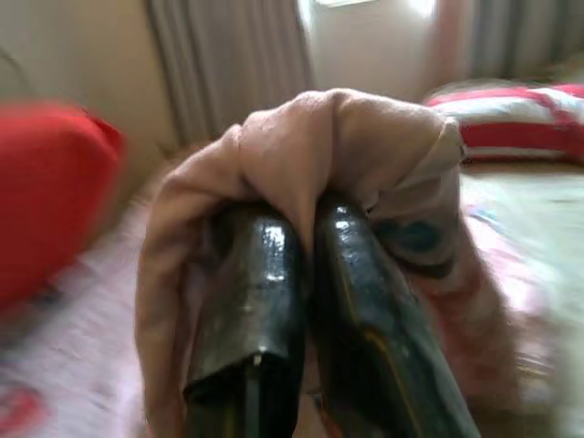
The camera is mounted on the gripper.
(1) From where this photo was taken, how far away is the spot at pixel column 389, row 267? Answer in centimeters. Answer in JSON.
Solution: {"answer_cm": 6.3}
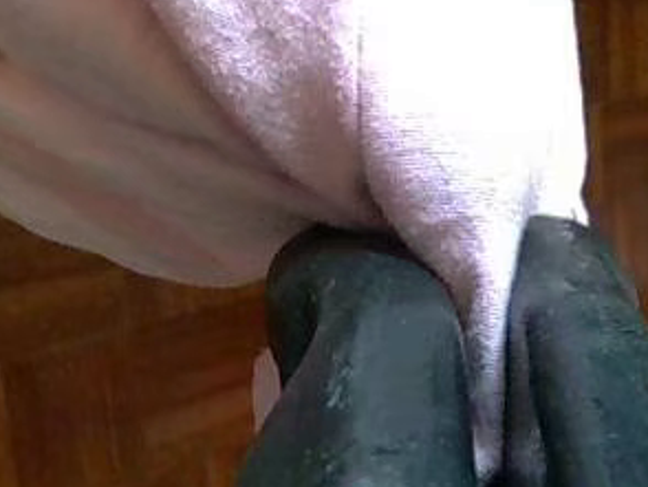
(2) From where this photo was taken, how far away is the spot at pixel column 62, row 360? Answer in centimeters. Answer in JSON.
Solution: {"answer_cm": 75.3}
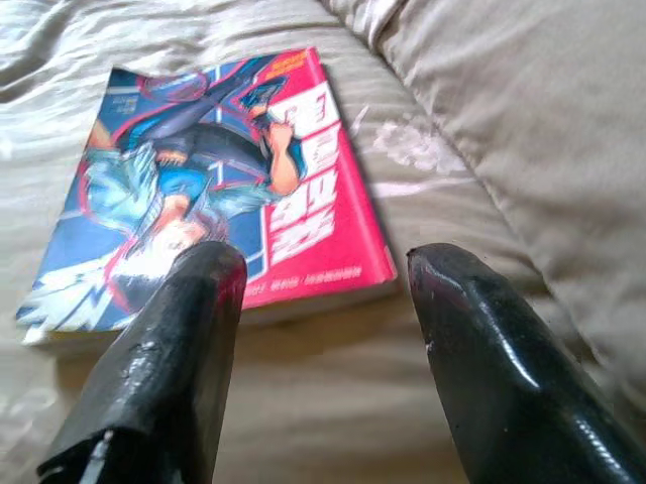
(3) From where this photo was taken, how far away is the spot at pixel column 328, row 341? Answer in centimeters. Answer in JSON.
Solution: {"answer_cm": 16.5}
